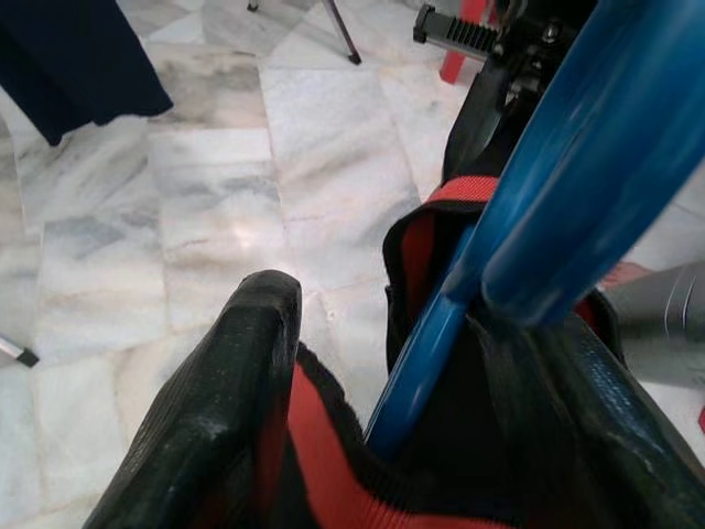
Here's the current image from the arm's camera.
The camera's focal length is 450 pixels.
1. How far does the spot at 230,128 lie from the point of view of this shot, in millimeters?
1145 mm
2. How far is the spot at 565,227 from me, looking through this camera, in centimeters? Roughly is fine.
7 cm
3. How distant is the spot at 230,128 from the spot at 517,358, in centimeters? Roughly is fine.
118 cm
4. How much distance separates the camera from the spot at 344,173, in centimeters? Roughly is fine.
109 cm
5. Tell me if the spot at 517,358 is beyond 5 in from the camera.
no
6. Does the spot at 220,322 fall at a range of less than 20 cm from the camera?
yes
